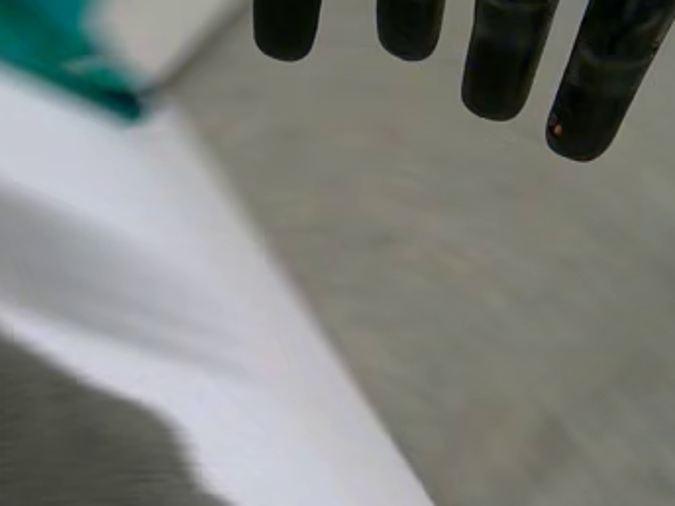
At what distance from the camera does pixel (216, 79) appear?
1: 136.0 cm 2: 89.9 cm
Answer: 2
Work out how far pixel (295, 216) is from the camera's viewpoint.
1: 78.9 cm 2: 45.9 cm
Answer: 1
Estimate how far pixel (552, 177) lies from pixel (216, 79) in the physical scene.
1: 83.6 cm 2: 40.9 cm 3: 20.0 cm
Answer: 2
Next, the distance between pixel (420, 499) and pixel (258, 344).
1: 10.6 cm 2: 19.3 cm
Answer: 2
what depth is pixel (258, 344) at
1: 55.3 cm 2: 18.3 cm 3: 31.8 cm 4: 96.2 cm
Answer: 1
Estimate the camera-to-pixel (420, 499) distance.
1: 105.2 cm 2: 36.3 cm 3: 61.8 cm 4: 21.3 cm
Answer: 3
